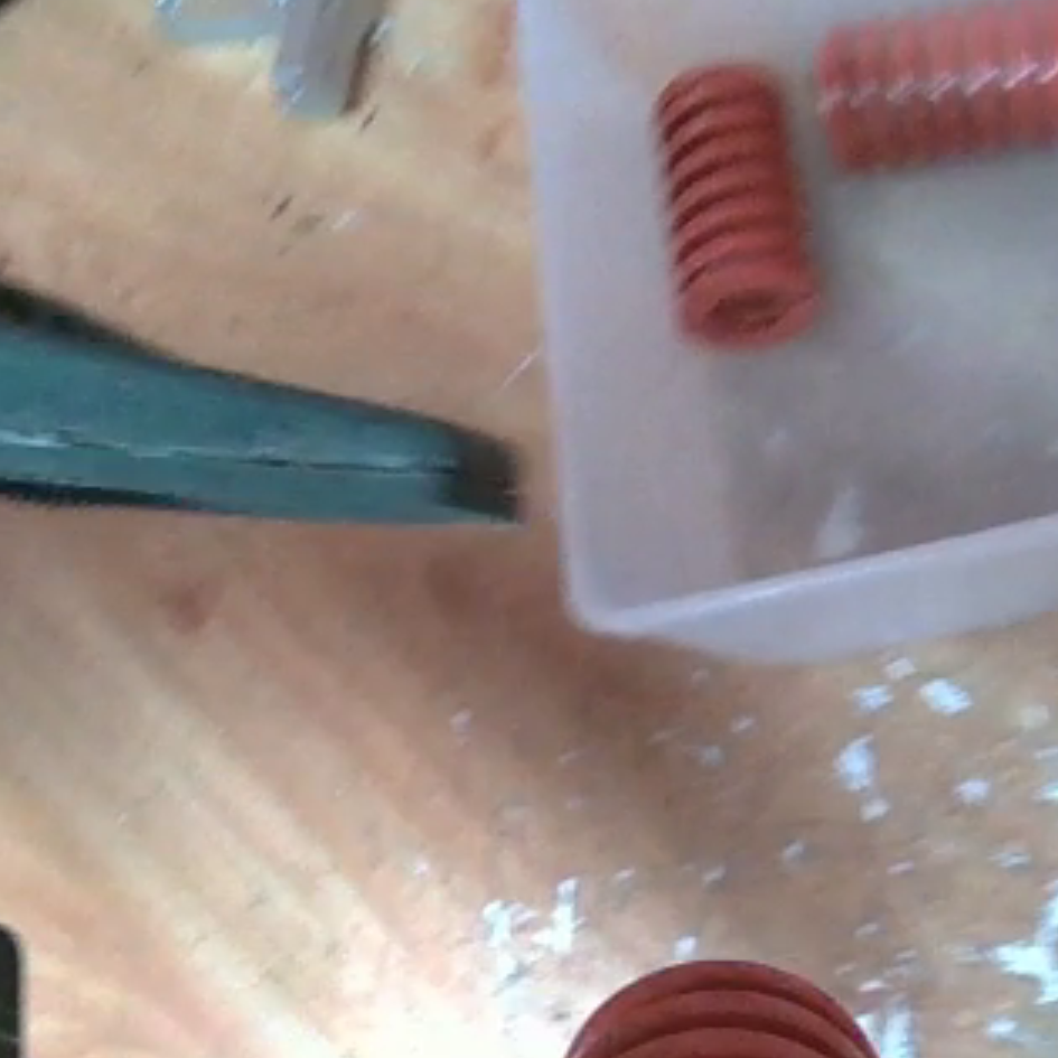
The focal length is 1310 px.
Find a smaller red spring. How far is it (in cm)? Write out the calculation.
Location: (992, 78)
Edges: (944, 13), (969, 155)
Size in the image = √((969 − 944)² + (155 − 13)²) = 144 px
Physical size ≈ 2.8 cm
Distance = focal length × physical size / size in the image = 1310 × 2.8 / 144 = 25.5 cm
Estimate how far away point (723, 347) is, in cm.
29.0
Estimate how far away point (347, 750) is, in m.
0.313
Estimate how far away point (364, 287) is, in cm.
33.6
